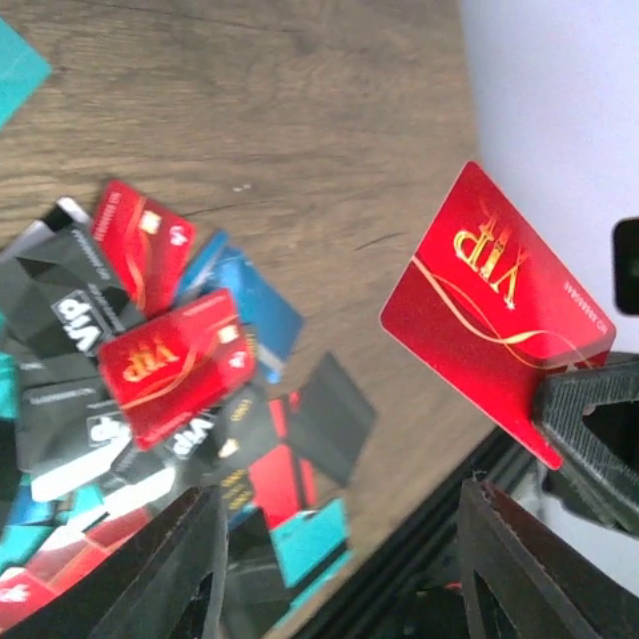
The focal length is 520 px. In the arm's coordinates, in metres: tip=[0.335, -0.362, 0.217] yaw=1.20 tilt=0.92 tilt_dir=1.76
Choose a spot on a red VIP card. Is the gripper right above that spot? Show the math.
Red VIP card: at (483, 305)
Spot straight below the gripper: (4, 407)
Gap right in the image ≈ 0.064 m
Gap up in the image ≈ 0.040 m
Image right, in the arm's axes = (cos(yaw), sin(yaw)) = (cos(1.20), sin(1.20)) = (0.362, 0.932)
Image up, in the arm's axes = (-sin(yaw), cos(yaw)) = (-0.932, 0.362)
Move = gap right · image right + gap up · image up = 0.064 · (0.362, 0.932) + 0.040 · (-0.932, 0.362) = (-0.014, 0.074) m
Goal = tip + move = (0.335, -0.362) + (-0.014, 0.074) = (0.321, -0.288) m
Distance to move = √((-0.014)² + 0.074²) = 0.075 m
Lined up (within 0.02 m)? 0.075 ≥ 0.02, so no
